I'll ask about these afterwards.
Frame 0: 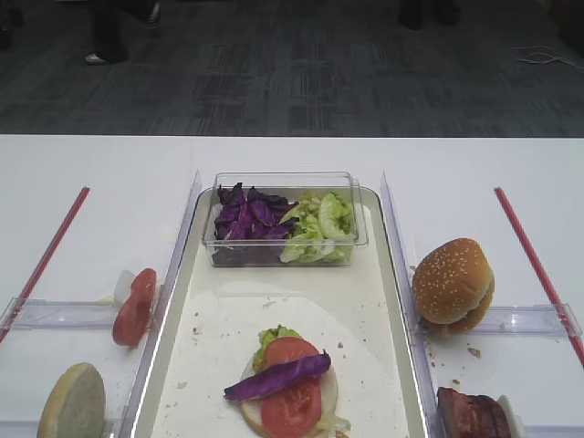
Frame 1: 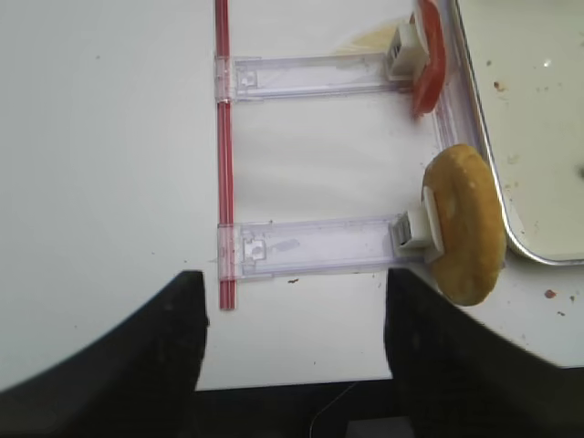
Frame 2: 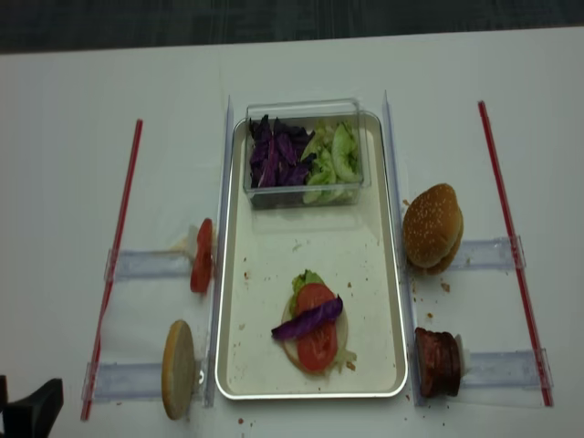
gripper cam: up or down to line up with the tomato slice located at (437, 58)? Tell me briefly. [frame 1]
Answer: Up, in its own frame.
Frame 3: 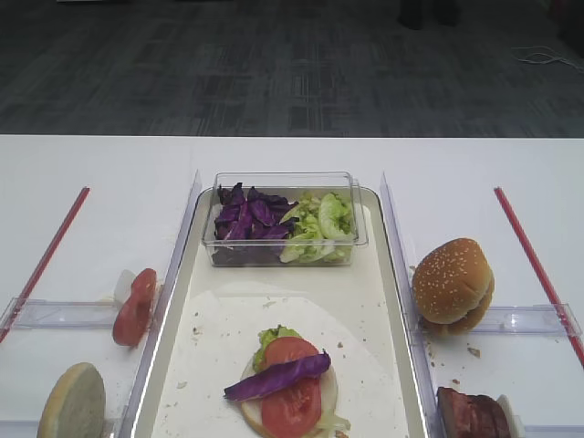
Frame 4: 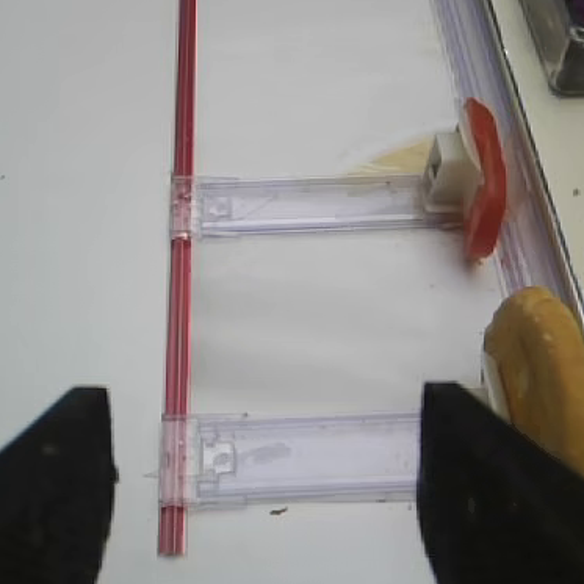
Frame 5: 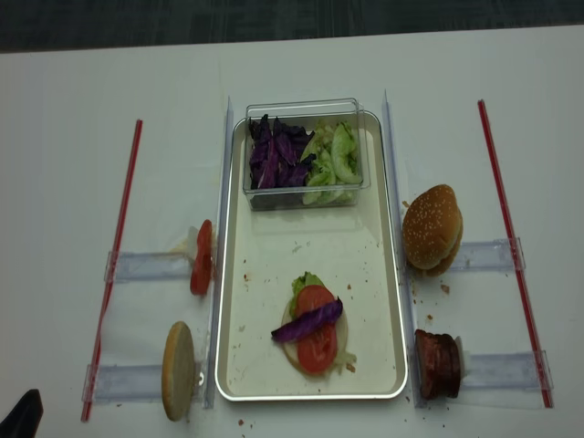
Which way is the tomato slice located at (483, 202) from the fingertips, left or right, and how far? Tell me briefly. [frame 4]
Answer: Approximately 10.2 cm right.
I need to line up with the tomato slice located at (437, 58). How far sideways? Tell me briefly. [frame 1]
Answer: 9.6 cm right, approximately.
